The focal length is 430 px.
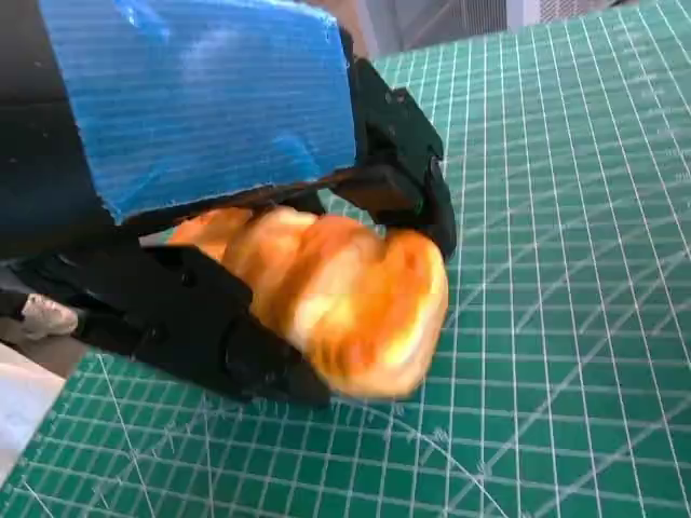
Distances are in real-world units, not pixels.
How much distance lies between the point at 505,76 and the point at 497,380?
188mm

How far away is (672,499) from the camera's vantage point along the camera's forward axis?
10.5 centimetres

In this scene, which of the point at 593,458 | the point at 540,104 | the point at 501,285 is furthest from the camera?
the point at 540,104

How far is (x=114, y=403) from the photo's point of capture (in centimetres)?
18.1

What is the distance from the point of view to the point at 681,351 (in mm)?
125

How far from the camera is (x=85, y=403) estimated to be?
186 mm

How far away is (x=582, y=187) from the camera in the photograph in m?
0.18

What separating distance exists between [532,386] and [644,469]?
0.03 metres

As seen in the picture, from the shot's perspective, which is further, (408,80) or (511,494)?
(408,80)

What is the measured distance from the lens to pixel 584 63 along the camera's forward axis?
0.758 ft

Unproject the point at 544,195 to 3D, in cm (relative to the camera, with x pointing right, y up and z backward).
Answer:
(8.6, 2.8, -18.0)

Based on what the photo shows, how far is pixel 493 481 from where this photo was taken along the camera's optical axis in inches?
4.70

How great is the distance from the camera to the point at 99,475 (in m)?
0.16

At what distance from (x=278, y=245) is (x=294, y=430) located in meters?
0.07

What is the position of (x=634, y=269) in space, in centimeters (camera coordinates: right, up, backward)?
(10.1, -0.3, -14.6)

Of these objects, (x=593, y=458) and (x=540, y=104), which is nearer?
(x=593, y=458)

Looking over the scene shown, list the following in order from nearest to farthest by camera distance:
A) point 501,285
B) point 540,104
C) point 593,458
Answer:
point 593,458
point 501,285
point 540,104

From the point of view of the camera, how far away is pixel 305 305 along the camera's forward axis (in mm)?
118

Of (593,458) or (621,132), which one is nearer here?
(593,458)

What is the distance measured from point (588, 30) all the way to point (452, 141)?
0.391 feet

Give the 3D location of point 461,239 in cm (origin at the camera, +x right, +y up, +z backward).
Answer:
(5.0, 1.0, -18.0)

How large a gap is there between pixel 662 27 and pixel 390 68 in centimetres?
15.6

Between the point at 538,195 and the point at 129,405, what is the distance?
19.6cm
